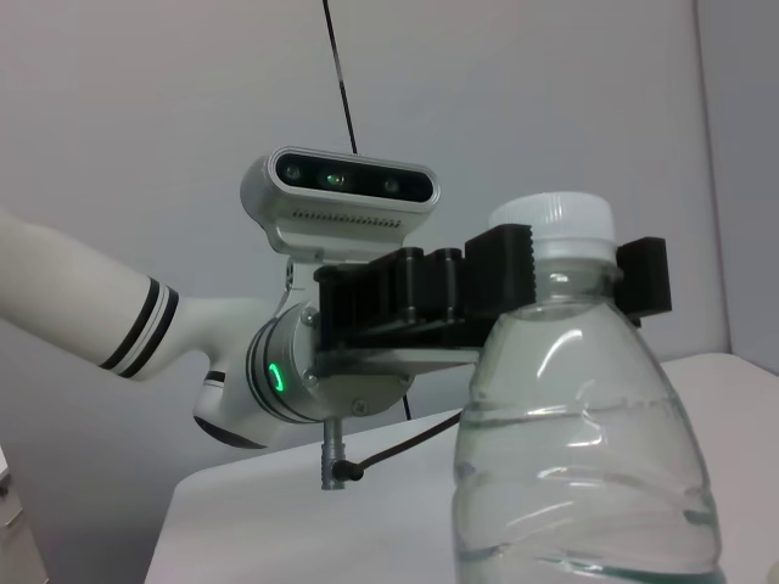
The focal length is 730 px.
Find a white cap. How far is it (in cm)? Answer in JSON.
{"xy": [572, 224], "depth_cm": 15.4}
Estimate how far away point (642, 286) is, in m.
0.155
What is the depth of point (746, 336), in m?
0.771
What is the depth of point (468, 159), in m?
0.753
